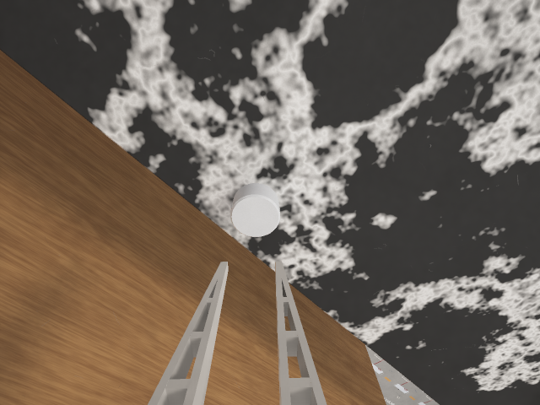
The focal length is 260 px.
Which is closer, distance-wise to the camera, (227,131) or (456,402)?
(227,131)

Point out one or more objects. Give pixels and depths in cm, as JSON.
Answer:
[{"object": "cylinder", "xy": [255, 210], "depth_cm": 16.9}]

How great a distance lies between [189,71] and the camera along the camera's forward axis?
0.15 metres

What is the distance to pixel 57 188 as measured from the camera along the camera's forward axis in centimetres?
37.5

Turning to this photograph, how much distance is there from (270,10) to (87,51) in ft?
0.34

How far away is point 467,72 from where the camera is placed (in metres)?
0.15

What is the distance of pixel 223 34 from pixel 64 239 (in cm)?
34.3

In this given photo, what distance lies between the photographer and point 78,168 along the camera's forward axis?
0.43 meters

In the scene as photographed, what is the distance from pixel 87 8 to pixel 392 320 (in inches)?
13.01

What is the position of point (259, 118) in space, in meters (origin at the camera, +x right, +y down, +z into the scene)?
(-0.007, -0.053, 0.161)

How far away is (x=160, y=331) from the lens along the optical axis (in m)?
0.36

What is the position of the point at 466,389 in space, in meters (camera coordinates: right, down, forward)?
(0.245, 0.233, 0.321)

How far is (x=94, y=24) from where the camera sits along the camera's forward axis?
0.448 ft

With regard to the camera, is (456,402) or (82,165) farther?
(82,165)

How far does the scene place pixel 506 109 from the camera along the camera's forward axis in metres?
0.16

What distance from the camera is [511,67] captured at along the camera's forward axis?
0.492 feet

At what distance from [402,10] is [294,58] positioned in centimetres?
6.1

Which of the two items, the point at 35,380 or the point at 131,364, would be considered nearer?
the point at 35,380
